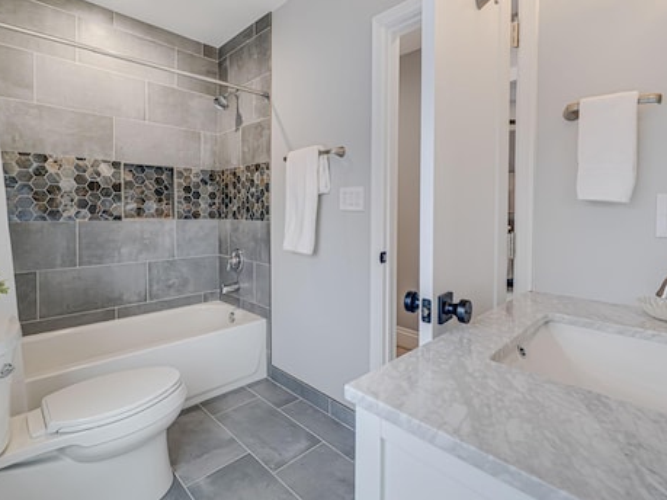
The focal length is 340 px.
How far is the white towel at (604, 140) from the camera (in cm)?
107.3
